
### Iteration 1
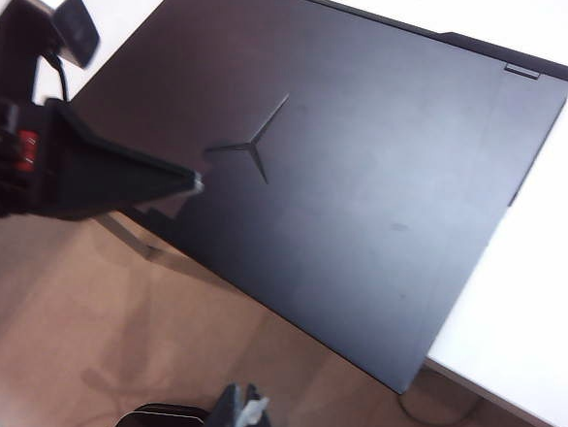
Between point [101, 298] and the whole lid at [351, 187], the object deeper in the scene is point [101, 298].
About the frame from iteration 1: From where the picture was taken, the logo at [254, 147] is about 34.0 cm away.

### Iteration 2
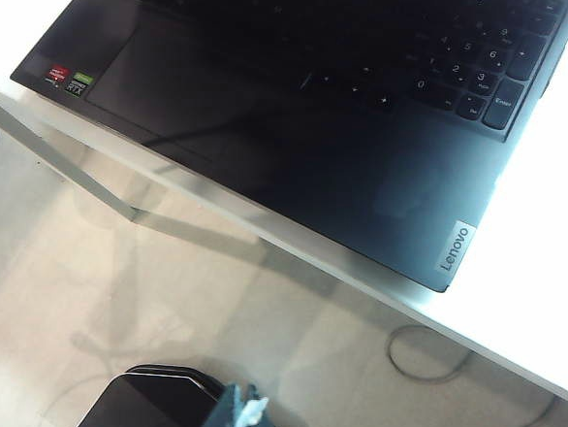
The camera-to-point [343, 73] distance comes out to 29.5 cm.
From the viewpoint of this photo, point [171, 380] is 92.6 cm away.

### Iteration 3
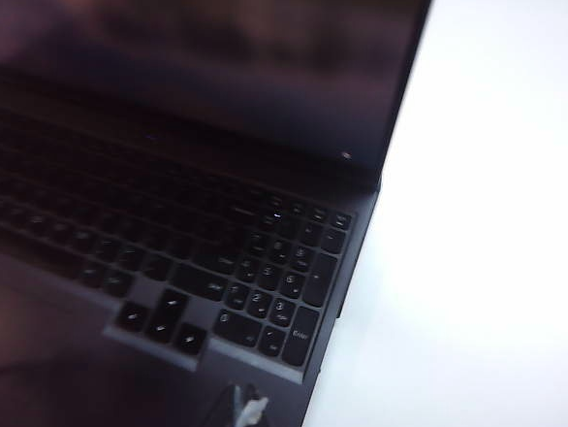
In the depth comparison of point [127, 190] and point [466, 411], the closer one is point [466, 411].
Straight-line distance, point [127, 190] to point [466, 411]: 26.8 cm.
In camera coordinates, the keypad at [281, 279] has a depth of 28.8 cm.
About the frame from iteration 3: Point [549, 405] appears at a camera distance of 26.0 cm.
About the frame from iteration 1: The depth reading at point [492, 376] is 26.0 cm.
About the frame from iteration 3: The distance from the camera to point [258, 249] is 29.7 cm.
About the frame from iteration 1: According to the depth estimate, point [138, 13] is 47.0 cm from the camera.
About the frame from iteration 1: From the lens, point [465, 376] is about 26.4 cm away.
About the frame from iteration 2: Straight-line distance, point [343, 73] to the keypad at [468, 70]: 7.8 cm.
